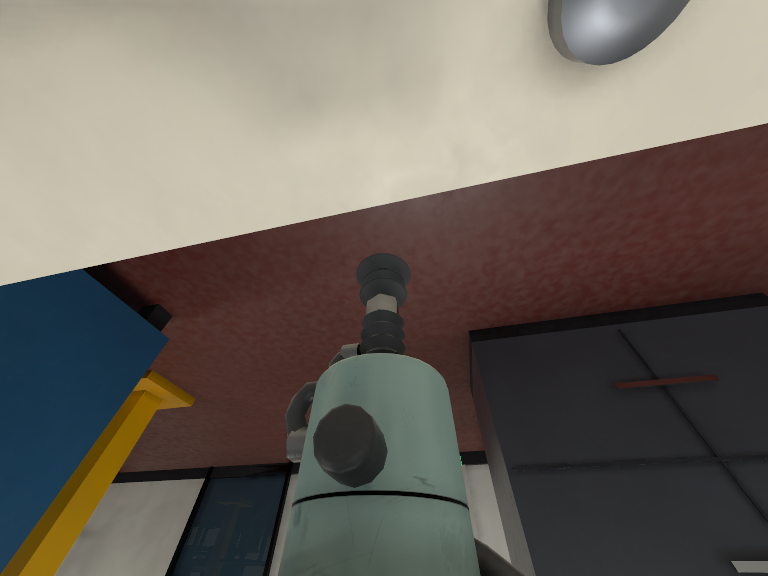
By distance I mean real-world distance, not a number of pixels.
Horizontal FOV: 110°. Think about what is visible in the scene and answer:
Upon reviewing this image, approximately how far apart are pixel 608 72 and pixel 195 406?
293.2 cm

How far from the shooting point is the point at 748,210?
1.044 m

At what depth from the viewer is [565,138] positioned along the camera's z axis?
20.9 centimetres

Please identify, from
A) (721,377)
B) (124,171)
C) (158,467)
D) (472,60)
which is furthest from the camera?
(158,467)

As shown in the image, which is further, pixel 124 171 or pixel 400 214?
pixel 400 214

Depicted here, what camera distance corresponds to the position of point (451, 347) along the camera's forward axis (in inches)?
65.66

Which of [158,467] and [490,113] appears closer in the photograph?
[490,113]

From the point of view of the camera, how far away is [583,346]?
1.339 m

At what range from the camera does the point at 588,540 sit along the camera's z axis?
87.7cm

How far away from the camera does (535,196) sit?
1015 mm

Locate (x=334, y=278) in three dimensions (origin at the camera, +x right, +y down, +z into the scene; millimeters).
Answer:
(-236, -45, 1299)

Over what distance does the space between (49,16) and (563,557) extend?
1455 mm

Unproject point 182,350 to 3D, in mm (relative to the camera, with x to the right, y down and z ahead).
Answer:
(-1270, 394, 1719)

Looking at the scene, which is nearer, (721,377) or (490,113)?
(490,113)

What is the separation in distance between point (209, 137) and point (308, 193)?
8.1 cm

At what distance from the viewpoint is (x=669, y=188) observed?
98.9cm

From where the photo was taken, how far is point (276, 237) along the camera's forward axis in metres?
1.147

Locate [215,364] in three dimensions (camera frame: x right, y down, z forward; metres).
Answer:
(-1.128, 0.512, 1.827)

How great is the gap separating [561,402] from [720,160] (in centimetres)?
103.1

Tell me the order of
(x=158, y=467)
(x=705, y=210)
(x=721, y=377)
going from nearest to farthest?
(x=705, y=210) → (x=721, y=377) → (x=158, y=467)

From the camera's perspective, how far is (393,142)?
212 mm

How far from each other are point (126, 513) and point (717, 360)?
18.326 feet

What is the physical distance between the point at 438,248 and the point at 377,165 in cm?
98.6
